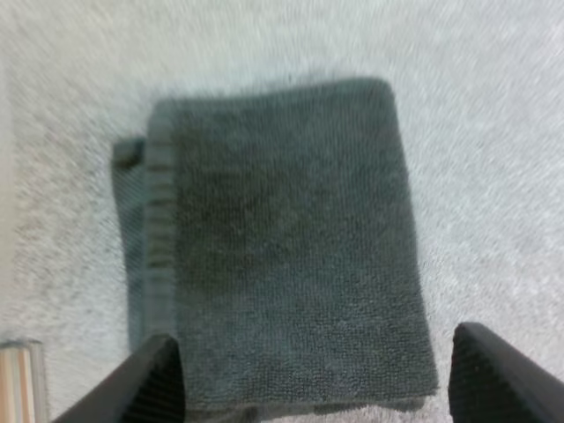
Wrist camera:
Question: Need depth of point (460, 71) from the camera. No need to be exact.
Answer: Approximately 0.29 m.

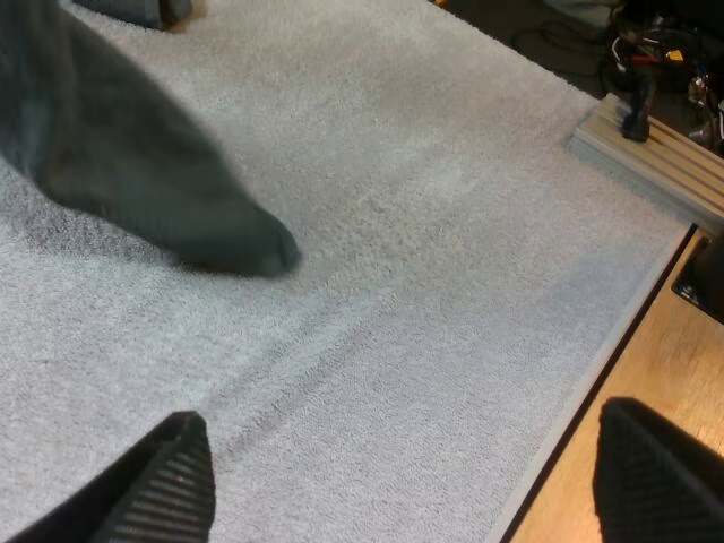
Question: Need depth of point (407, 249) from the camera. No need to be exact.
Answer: Approximately 0.49 m.

